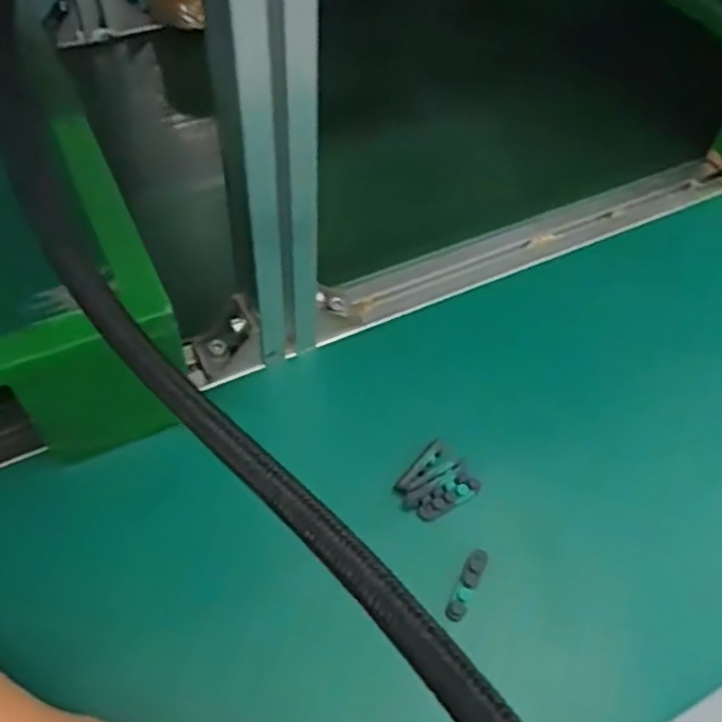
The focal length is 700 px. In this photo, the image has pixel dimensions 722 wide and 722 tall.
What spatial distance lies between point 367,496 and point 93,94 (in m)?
0.53

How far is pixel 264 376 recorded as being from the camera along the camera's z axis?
1.582 feet

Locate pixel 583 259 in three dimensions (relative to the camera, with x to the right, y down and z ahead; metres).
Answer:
(0.179, -0.082, 0.561)

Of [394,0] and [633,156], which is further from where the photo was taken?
[394,0]

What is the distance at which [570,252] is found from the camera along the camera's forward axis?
22.02 inches

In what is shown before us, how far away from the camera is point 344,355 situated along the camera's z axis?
505 millimetres

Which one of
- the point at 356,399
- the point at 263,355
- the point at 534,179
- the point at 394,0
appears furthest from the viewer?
the point at 394,0

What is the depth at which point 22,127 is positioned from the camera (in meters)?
0.58

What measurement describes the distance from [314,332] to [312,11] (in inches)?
8.87

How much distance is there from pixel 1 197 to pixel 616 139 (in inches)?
22.93

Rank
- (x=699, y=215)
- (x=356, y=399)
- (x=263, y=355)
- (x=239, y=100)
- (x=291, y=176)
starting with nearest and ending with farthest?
(x=239, y=100) < (x=291, y=176) < (x=263, y=355) < (x=356, y=399) < (x=699, y=215)

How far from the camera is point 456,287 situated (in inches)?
21.00

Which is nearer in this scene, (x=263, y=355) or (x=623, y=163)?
(x=263, y=355)

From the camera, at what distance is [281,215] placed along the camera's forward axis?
38.4cm

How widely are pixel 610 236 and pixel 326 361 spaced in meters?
0.27

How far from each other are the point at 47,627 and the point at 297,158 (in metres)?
0.30

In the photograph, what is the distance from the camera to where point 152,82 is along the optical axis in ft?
2.20

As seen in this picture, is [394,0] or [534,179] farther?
[394,0]

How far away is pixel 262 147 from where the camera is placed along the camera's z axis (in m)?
0.34

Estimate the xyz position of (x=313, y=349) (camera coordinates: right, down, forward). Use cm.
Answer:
(-3.4, -0.8, 49.2)

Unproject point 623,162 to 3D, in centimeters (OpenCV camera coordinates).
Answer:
(26.4, -19.9, 70.0)

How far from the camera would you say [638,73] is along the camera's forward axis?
2.561ft

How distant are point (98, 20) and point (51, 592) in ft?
1.87
